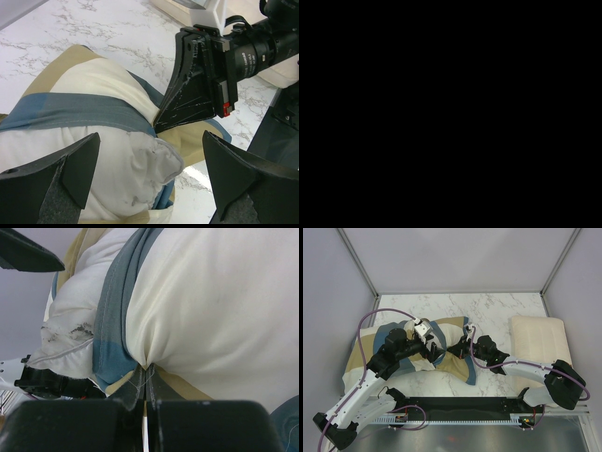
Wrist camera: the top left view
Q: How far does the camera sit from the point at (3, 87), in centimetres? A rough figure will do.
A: 43 cm.
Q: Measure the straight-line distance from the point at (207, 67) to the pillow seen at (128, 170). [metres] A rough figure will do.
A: 0.13 m.
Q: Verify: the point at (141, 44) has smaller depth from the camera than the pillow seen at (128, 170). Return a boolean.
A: False
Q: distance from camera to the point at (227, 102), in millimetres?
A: 209 mm.
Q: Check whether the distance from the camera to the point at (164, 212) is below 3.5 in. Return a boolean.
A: False
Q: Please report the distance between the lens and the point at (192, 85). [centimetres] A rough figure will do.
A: 21 cm.
